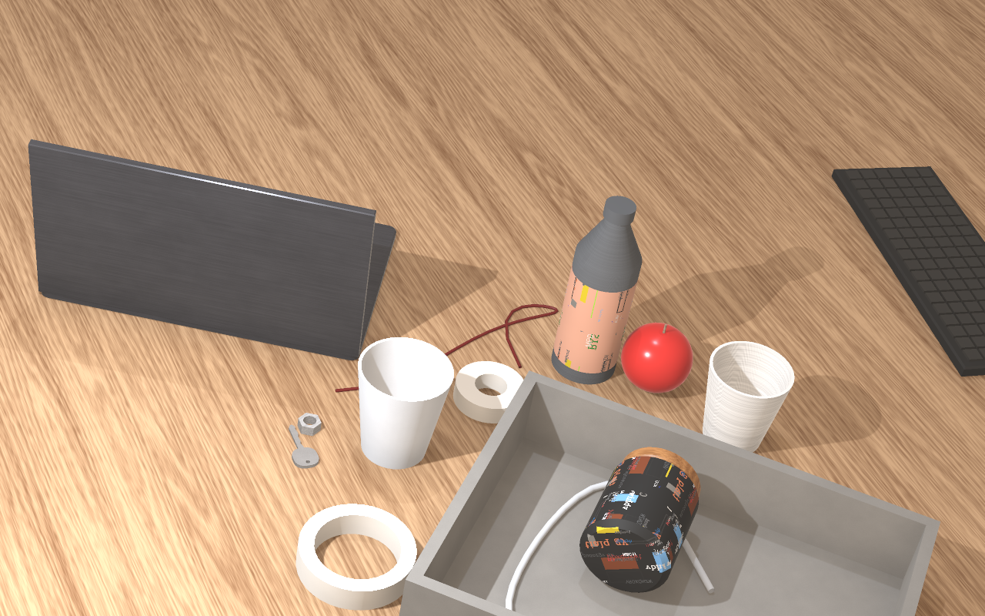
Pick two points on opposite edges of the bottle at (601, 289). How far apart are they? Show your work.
Real size ≈ 6.5 cm
Endpoints: (567, 282), (633, 297)
Size in the image = √((633 − 567)² + (297 − 282)²) = 68 px
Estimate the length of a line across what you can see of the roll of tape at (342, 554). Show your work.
Real size ≈ 10.0 cm
Endpoints: (298, 546), (412, 567)
Size in the image = √((412 − 298)² + (567 − 546)²) = 116 px
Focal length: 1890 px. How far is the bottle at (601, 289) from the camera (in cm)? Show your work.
Distance = focal length × real size ÷ size in the image = 1890 × 6.5 ÷ 68 = 180.7 cm
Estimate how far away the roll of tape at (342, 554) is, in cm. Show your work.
Distance = focal length × real size ÷ size in the image = 1890 × 10.0 ÷ 116 = 162.9 cm
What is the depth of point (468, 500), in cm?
163.9
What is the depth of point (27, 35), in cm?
222.9
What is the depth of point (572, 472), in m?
1.787
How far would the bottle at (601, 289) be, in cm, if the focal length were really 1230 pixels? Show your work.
Distance = focal length × real size ÷ size in the image = 1230 × 6.5 ÷ 68 = 117.6 cm
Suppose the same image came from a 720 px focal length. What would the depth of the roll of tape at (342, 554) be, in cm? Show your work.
Distance = focal length × real size ÷ size in the image = 720 × 10.0 ÷ 116 = 62.1 cm
